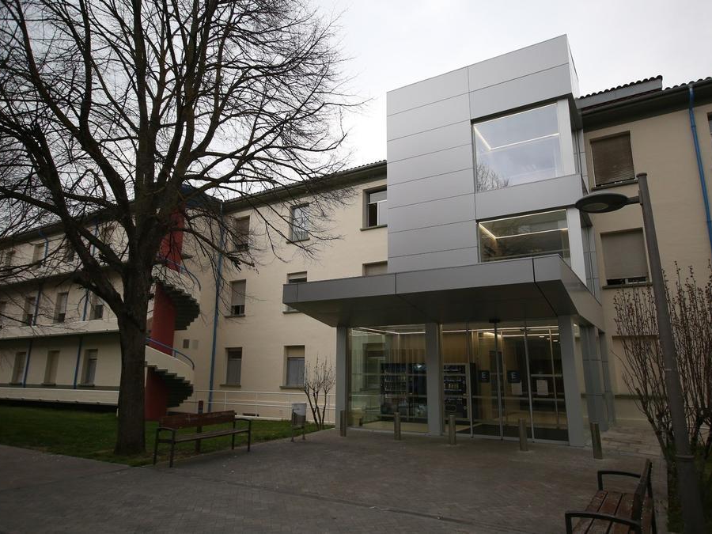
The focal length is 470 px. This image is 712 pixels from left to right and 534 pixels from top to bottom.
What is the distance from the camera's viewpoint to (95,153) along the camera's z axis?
30.0ft

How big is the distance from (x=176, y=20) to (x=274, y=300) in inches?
509

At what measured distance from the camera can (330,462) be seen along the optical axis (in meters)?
9.47

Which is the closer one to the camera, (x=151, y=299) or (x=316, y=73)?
(x=316, y=73)

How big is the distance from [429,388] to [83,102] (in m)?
10.9

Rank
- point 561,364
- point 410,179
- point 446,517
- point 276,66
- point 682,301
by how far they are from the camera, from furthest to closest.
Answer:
point 410,179 → point 561,364 → point 276,66 → point 682,301 → point 446,517

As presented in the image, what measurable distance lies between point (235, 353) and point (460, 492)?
16.5 metres

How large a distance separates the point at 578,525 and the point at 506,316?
816 centimetres

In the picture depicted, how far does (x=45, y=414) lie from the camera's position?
1906 cm

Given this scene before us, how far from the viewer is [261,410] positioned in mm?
19908

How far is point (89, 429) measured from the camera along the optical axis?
1392 centimetres

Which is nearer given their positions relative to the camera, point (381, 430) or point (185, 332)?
point (381, 430)

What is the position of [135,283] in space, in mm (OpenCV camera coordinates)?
(-4823, 365, 10277)

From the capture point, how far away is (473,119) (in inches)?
559

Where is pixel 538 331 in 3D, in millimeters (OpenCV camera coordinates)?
(4941, 1737, 12582)

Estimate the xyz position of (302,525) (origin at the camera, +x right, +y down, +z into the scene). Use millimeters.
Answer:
(-643, 3117, 5629)

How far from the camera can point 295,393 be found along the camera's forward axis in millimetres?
19390

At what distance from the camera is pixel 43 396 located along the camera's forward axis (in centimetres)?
2252

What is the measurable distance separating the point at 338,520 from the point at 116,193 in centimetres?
783

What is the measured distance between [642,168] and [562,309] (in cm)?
685

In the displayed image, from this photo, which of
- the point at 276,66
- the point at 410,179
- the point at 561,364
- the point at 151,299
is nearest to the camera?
the point at 276,66

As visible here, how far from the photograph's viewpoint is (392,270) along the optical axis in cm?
1467

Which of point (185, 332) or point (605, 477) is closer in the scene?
point (605, 477)
